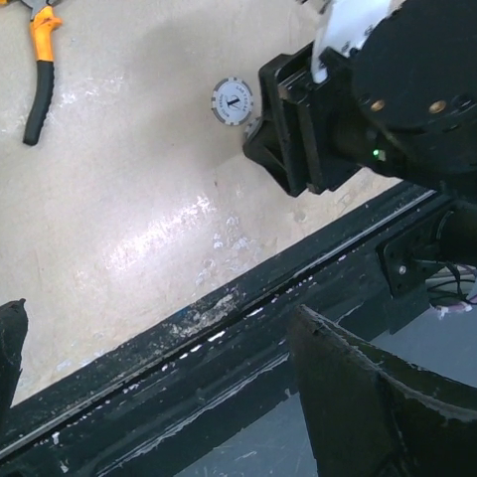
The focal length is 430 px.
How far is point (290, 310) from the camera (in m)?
0.435
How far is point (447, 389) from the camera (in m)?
0.078
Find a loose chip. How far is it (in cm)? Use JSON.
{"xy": [233, 101], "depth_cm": 36.9}
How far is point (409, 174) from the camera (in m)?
0.231
